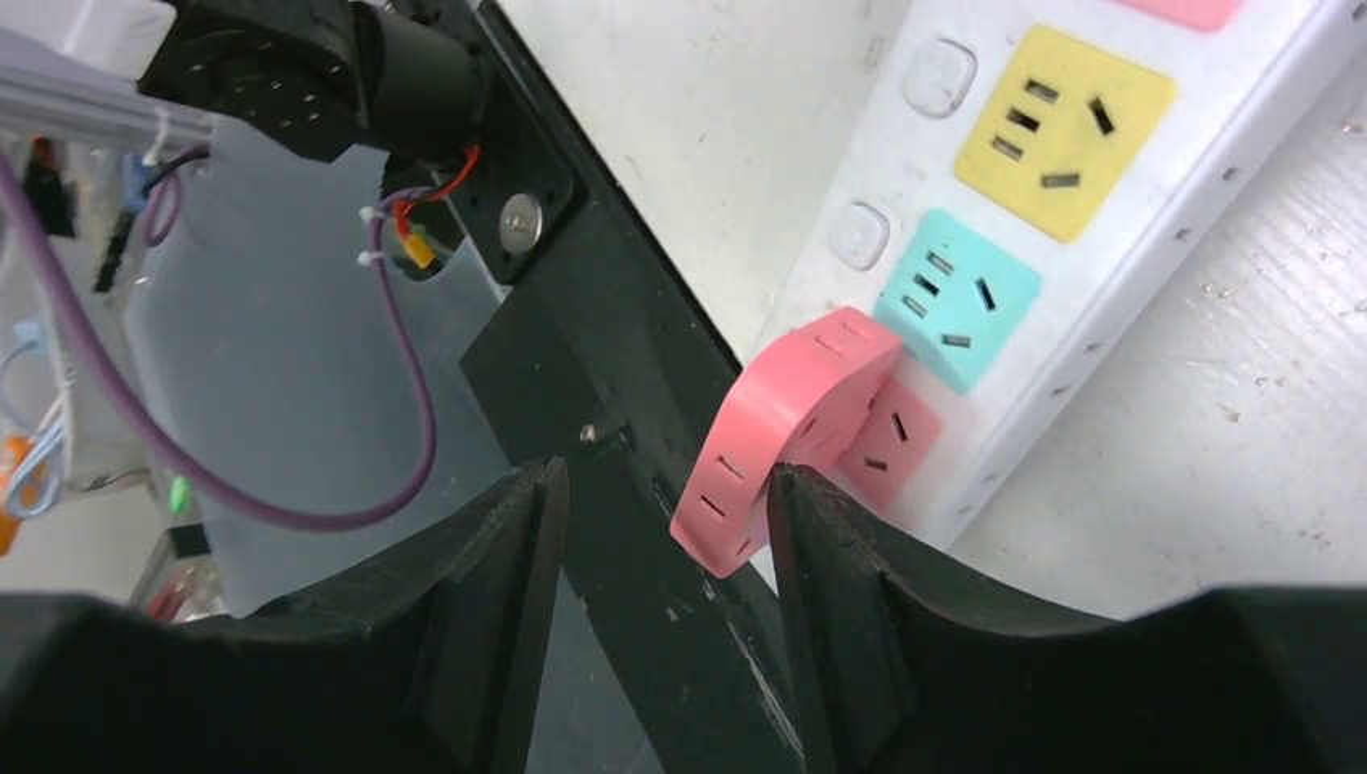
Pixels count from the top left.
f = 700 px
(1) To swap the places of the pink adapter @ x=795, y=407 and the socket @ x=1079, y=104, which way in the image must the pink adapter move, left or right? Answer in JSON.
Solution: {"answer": "right"}
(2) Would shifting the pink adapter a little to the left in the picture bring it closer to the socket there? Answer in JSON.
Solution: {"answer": "no"}
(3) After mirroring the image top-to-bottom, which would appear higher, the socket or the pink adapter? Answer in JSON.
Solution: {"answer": "the pink adapter"}
